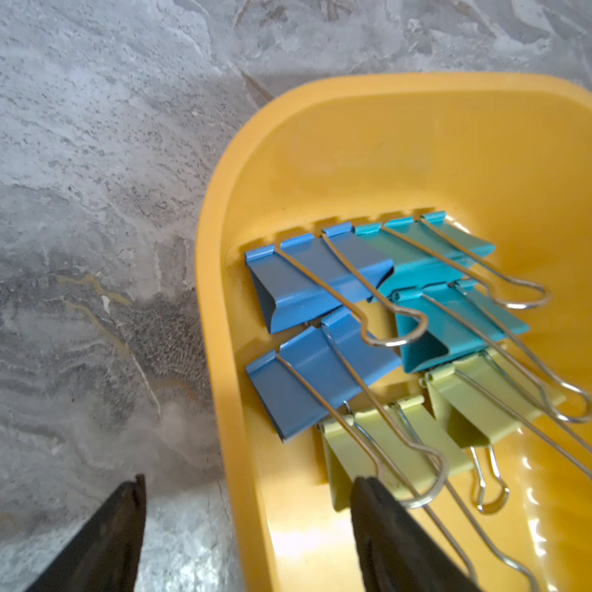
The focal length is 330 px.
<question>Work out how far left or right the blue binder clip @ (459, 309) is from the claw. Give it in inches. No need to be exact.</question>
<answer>3 in to the right</answer>
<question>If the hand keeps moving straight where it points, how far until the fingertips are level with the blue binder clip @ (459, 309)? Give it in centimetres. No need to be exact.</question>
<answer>about 6 cm</answer>
